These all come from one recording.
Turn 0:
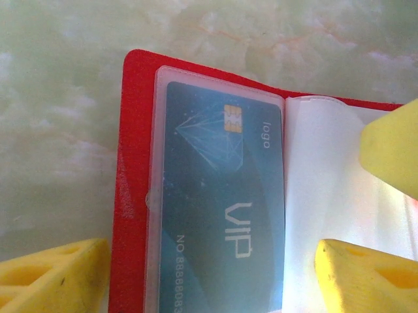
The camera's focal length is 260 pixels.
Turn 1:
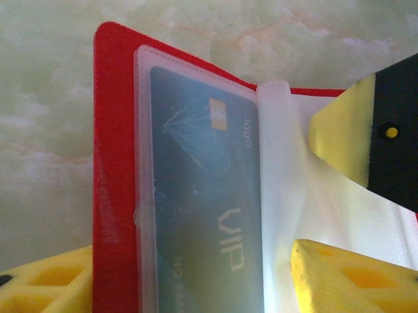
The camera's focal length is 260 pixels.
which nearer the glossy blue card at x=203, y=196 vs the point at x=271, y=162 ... the glossy blue card at x=203, y=196
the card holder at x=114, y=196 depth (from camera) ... 0.063m
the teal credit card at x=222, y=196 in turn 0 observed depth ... 0.095m
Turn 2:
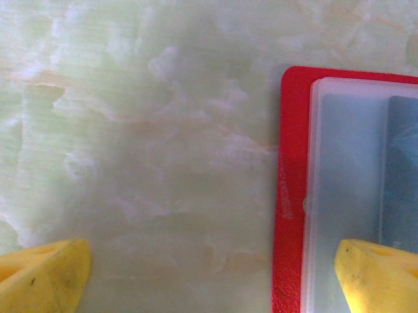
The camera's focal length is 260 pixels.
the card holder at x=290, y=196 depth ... 0.098m
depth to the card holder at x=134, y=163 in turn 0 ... 0.085m
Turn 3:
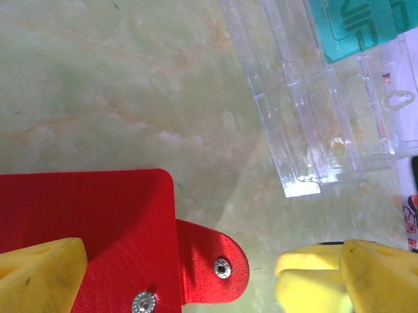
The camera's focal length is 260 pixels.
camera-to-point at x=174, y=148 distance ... 0.162m
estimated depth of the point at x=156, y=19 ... 0.166m
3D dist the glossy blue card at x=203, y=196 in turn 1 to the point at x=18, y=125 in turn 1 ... 0.074m
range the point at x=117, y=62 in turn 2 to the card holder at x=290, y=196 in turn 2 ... 0.088m
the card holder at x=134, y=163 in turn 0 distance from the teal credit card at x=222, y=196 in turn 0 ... 0.034m
